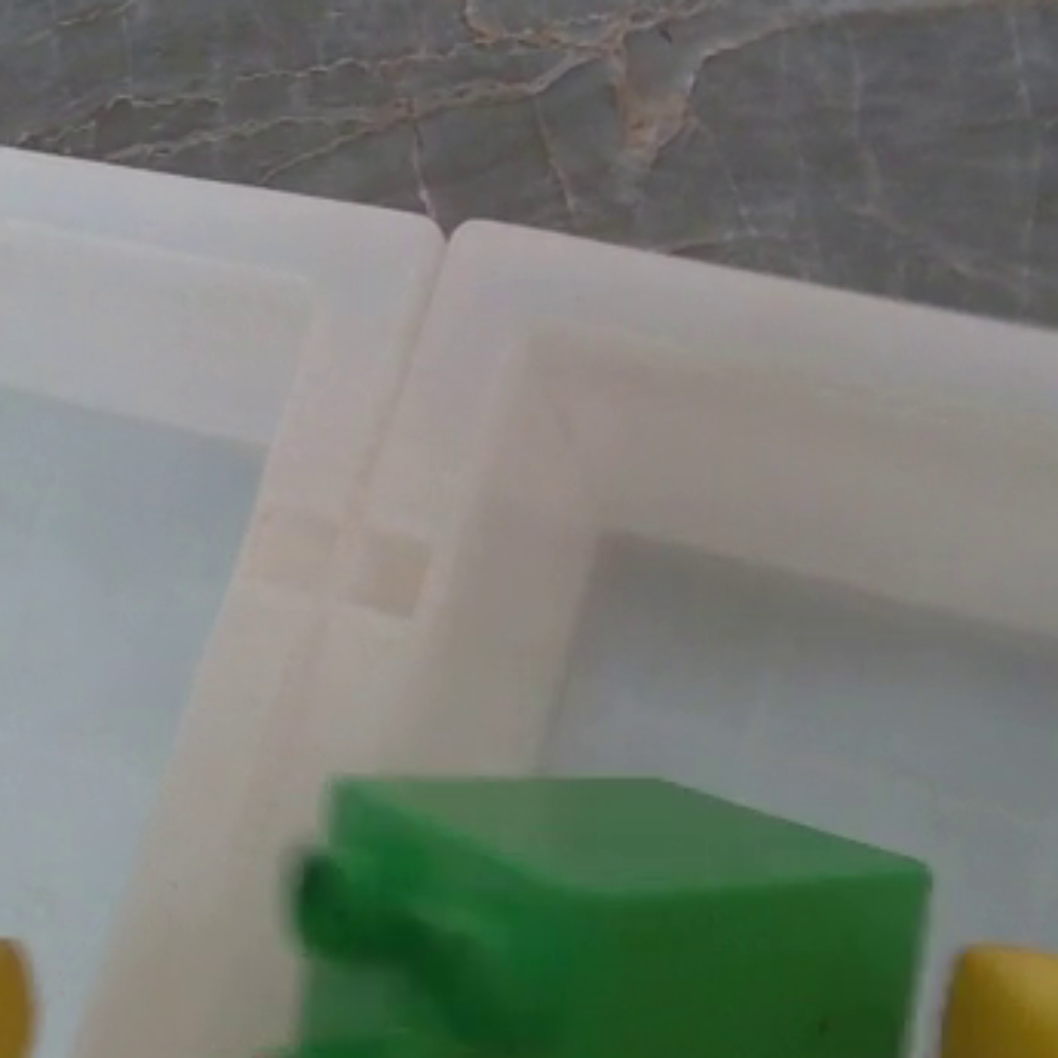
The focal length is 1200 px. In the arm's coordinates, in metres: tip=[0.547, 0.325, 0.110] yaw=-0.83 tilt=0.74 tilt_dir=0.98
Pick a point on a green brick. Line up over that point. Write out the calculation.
Green brick: at (599, 1053)
Where the gripper would land: (492, 1002)
Error right in the image ≈ 0.010 m
Error up in the image ≈ -0.002 m
Image right, in the arm's axes = (cos(yaw), sin(yaw)) = (cos(-0.83), sin(-0.83)) = (0.675, -0.738)
Image up, in the arm's axes = (-sin(yaw), cos(yaw)) = (0.738, 0.675)
Move = error right * image right + error up * image up = 0.010 * (0.675, -0.738) + (-0.002) * (0.738, 0.675) = (0.005, -0.009) m
New position = tip + move = (0.547, 0.325) + (0.005, -0.009) = (0.552, 0.316) m
Length of the move = sqrt(0.005^2 + (-0.009)^2) = 0.010 m
Lined up before moving (within 0.02 m)? 0.010 < 0.02, so yes
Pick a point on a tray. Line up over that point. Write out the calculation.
Tray: at (369, 562)
Where the gripper would land: (492, 1002)
Error right in the image ≈ -0.012 m
Error up in the image ≈ 0.036 m
Image right, in the arm's axes = (cos(yaw), sin(yaw)) = (cos(-0.83), sin(-0.83)) = (0.675, -0.738)
Image up, in the arm's axes = (-sin(yaw), cos(yaw)) = (0.738, 0.675)
Move = error right * image right + error up * image up = -0.012 * (0.675, -0.738) + 0.036 * (0.738, 0.675) = (0.018, 0.033) m
New position = tip + move = (0.547, 0.325) + (0.018, 0.033) = (0.565, 0.358) m
Length of the move = sqrt(0.018^2 + 0.033^2) = 0.038 m
Lined up before moving (within 0.02 m)? 0.038 >= 0.02, so no
